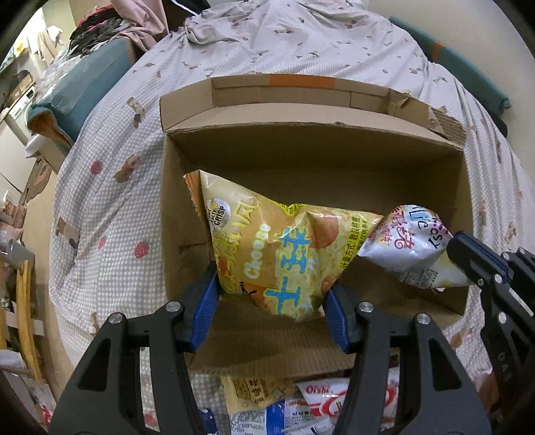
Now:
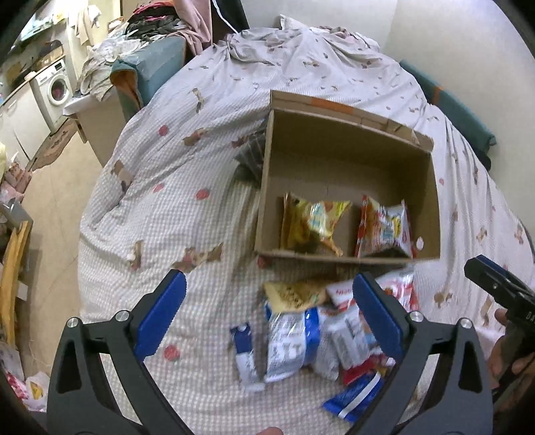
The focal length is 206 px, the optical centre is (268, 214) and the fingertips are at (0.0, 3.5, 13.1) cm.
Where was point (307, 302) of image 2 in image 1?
[269, 397]
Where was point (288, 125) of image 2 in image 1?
[208, 142]
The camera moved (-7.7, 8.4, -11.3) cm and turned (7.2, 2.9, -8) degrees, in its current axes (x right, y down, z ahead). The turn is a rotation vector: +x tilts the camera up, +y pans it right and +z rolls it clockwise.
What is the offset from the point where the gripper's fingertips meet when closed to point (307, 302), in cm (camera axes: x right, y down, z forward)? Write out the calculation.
Match in image 1: (269, 397)
Lens distortion: too large to triangulate
Depth by eye: about 22.7 cm
Right of the camera: about 4.6 cm
Down from the camera: about 10.5 cm
Offset = (right, down, depth) - fingertips = (4.6, 10.5, 22.7) - (0.0, 3.5, 13.1) = (4.6, 7.0, 9.6) cm
Is that point where the fingertips would close? no
